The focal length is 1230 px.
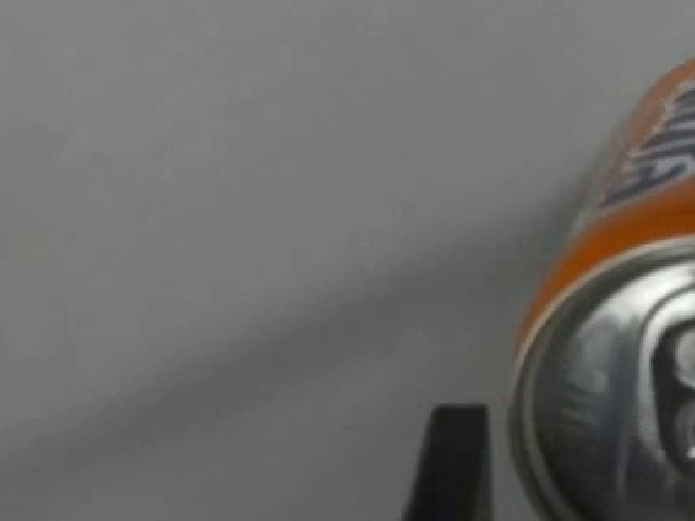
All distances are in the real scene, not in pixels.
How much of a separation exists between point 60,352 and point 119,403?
0.060 ft

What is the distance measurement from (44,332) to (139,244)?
0.122ft

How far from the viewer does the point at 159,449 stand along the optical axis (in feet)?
1.030

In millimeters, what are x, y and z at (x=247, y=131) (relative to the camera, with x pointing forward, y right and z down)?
(273, -20, -27)

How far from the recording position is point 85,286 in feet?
0.993

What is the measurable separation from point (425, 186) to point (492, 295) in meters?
0.028

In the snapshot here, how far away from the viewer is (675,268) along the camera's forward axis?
0.465 feet

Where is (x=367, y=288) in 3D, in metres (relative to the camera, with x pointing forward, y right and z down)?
(0.277, 0.005, 0.006)

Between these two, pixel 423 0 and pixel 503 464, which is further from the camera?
pixel 503 464

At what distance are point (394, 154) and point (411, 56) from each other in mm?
21

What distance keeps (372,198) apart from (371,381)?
4.4cm

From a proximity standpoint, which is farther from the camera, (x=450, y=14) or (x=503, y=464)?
(x=503, y=464)

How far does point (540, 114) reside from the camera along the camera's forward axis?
9.73 inches

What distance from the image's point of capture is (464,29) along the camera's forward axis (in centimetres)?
24.7

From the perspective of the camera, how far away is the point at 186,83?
273mm

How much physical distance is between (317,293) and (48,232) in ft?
0.213

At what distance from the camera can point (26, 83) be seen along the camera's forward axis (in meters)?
0.287

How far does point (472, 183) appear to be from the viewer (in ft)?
0.847

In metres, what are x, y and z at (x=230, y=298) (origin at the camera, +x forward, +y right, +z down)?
(0.290, -0.026, 0.009)

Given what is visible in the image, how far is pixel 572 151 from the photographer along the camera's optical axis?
248 millimetres
